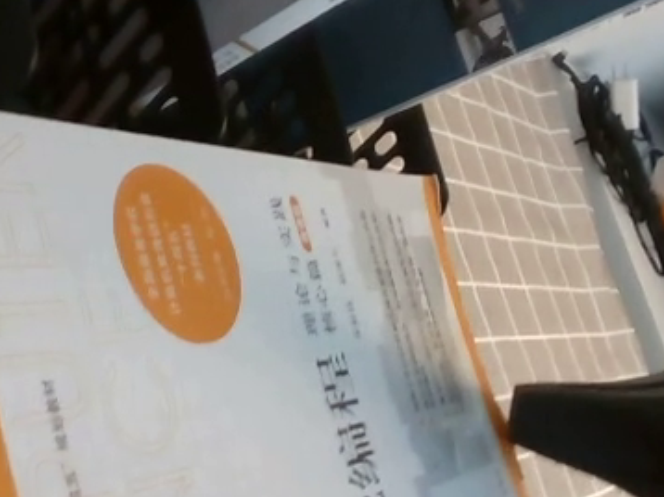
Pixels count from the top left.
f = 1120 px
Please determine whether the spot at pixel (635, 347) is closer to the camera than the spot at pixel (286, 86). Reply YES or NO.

NO.

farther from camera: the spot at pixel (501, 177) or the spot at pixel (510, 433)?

It's the spot at pixel (501, 177).

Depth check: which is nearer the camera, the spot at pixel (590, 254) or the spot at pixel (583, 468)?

The spot at pixel (583, 468) is closer to the camera.

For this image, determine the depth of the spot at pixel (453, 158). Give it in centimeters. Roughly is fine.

85 cm, roughly.

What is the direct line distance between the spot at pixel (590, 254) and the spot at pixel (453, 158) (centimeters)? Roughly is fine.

About 28 cm, straight-line.

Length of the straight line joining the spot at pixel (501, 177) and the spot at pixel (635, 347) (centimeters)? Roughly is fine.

About 26 cm.

